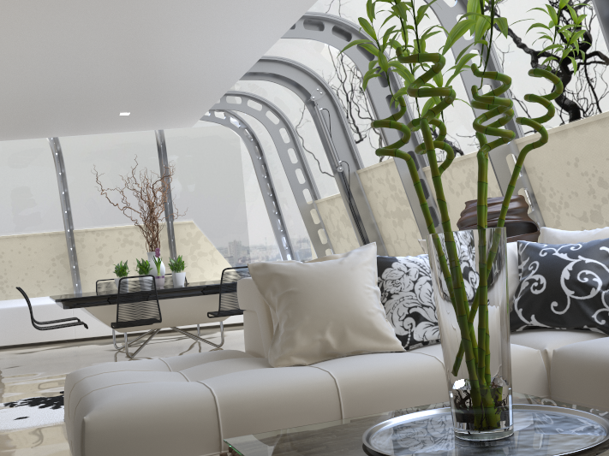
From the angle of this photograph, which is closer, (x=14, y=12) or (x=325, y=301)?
(x=325, y=301)

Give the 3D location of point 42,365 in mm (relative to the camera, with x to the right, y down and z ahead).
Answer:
(-2968, 1562, 8561)

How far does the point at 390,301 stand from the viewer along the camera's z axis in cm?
339

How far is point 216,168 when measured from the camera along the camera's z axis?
39.1 ft

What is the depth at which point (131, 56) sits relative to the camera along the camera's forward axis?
6935mm

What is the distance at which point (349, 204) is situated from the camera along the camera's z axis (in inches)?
355

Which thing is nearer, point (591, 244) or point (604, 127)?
point (591, 244)

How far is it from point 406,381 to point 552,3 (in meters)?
3.55

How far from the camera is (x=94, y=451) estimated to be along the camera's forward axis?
2.47 metres

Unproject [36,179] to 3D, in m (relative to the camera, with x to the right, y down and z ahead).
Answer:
(-4.09, -0.74, 11.65)

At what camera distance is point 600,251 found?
3435 mm

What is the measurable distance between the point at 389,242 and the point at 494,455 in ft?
23.7

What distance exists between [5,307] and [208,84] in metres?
5.51

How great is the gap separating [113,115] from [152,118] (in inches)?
22.0

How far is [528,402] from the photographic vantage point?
2235 mm

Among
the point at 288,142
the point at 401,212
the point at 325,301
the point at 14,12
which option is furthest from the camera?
the point at 288,142

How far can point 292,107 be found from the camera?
10.0 m

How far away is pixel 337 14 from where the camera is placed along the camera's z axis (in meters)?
7.30

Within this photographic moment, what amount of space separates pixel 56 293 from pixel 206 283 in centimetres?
442

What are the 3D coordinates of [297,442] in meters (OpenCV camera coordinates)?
(-0.02, 0.57, 1.99)

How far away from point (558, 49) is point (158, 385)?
1.80 meters

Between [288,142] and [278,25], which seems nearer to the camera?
[278,25]

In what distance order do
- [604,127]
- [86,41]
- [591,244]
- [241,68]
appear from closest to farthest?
[591,244] < [604,127] < [86,41] < [241,68]
